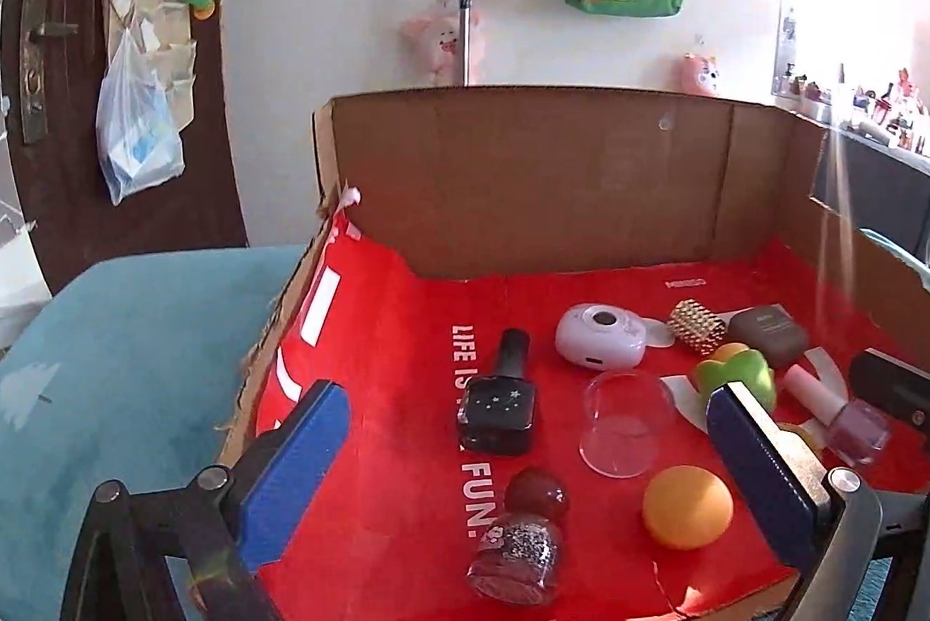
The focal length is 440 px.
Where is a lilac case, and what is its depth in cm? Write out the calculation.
Location: (601, 337)
Edge pixels: (557, 327), (646, 347)
Size in pixels = sqrt((646 - 557)^2 + (347 - 327)^2) = 91 px
Physical size ≈ 5.0 cm
Distance = focal length * physical size / size in pixels = 440 * 5.0 / 91 = 24.2 cm
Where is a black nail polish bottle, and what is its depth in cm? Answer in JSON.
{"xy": [498, 408], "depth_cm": 18.6}
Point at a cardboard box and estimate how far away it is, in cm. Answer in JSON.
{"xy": [566, 178], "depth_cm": 29.3}
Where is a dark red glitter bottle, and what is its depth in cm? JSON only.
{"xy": [520, 539], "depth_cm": 12.6}
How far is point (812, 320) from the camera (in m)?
0.274
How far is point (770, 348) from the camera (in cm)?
23.1
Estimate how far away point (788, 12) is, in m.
1.127
